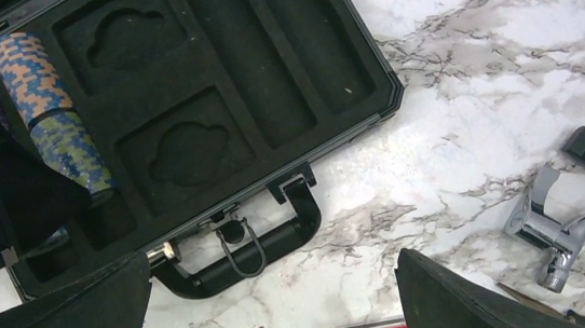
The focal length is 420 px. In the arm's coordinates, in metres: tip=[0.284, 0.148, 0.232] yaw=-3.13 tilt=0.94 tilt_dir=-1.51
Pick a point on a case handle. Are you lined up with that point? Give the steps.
Case handle: at (291, 235)
Where the gripper would land if lowered vertically: (301, 246)
Error right in the image ~ -0.008 m
Error up in the image ~ 0.010 m
Image right, in the arm's axes = (cos(yaw), sin(yaw)) = (cos(-3.13), sin(-3.13)) = (-1.000, -0.012)
Image up, in the arm's axes = (-sin(yaw), cos(yaw)) = (0.012, -1.000)
Move = error right * image right + error up * image up = -0.008 * (-1.000, -0.012) + 0.010 * (0.012, -1.000) = (0.008, -0.010) m
Target = tip + move = (0.284, 0.148) + (0.008, -0.010) = (0.292, 0.138) m
Distance to move = sqrt(0.008**2 + (-0.010)**2) = 0.013 m
Lined up (within 0.02 m)? 0.013 < 0.02, so yes
